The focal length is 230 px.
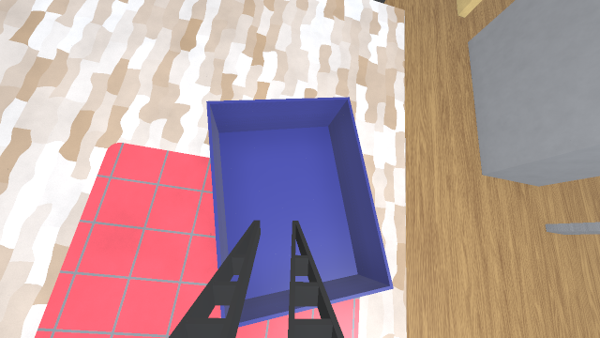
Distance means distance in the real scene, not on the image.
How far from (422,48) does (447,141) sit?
59.6 cm

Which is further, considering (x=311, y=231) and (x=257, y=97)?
(x=257, y=97)

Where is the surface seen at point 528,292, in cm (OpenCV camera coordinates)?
(108.2, 58.4, 111.4)

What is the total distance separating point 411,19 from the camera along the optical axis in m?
1.46

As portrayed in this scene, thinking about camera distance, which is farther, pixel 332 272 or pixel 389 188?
pixel 389 188

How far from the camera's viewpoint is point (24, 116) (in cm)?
25.4

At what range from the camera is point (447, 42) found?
1.47 meters

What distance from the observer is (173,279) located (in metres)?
0.24

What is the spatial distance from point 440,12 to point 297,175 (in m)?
1.85

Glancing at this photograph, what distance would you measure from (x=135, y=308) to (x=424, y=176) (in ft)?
4.03

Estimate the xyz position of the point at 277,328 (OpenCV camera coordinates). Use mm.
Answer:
(-23, 168, 248)

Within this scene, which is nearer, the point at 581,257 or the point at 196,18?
the point at 196,18

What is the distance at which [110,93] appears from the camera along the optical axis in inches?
10.97

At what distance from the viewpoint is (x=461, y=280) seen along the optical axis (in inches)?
41.84

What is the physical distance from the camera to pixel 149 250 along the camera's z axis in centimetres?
24.3

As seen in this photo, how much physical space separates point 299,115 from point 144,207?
19.8cm

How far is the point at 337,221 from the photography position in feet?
0.95
